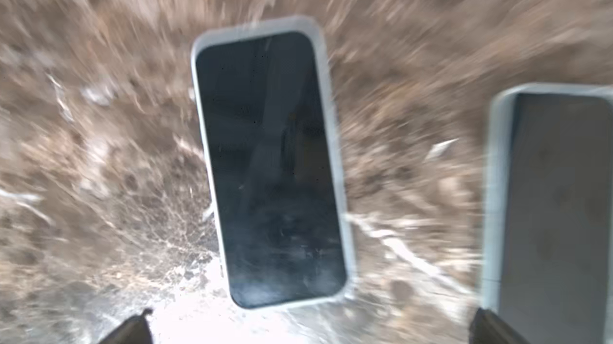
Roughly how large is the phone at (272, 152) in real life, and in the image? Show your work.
True size ≈ 16.0 cm
Opposite edges: (253, 25), (295, 304)
Size in pixels = sqrt((295 - 253)^2 + (304 - 25)^2) = 282 px
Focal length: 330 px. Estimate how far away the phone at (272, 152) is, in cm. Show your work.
Depth = focal length * true size / size in pixels = 330 * 16.0 / 282 = 18.7 cm
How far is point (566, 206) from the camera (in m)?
0.194
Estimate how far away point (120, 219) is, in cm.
19.6
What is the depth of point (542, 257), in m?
0.195
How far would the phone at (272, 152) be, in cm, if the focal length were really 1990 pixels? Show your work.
Depth = focal length * true size / size in pixels = 1990 * 16.0 / 282 = 112.9 cm
